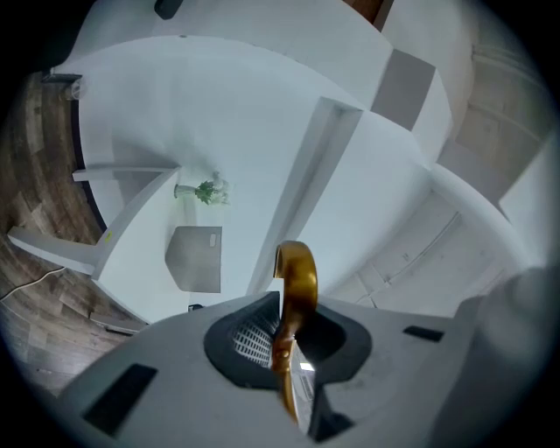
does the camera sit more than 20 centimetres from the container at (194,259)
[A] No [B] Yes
B
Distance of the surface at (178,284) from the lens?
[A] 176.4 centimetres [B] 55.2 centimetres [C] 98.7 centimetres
B
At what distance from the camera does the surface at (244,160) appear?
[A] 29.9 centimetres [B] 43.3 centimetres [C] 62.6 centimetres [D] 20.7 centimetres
C
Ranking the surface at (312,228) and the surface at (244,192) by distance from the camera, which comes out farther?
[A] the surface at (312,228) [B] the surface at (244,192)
A
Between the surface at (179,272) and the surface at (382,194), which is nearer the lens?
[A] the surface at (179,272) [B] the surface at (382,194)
A
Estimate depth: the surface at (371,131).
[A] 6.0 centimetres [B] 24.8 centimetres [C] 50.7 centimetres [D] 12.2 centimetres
C
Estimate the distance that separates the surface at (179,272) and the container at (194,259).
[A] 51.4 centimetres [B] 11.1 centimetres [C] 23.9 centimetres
B
